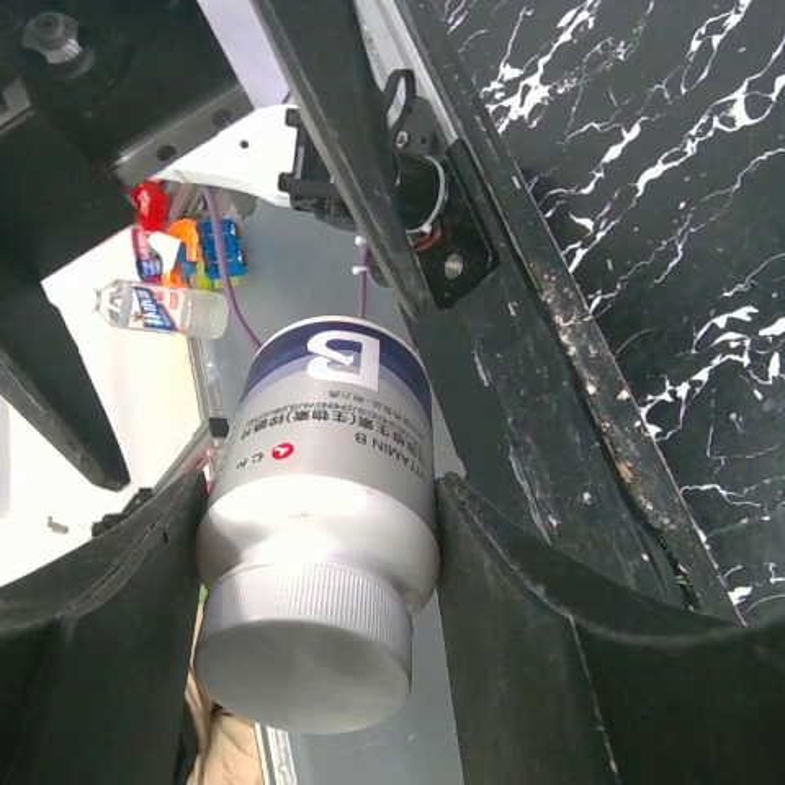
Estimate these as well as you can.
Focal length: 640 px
The span of the bottle at <133, 306> along its longest direction is 18 centimeters.
The depth at the white round cap is 11 centimeters.
Width-wise, the white round cap comes in at 4 centimeters.
In reality, the bottle at <133, 306> is 6 centimeters wide.
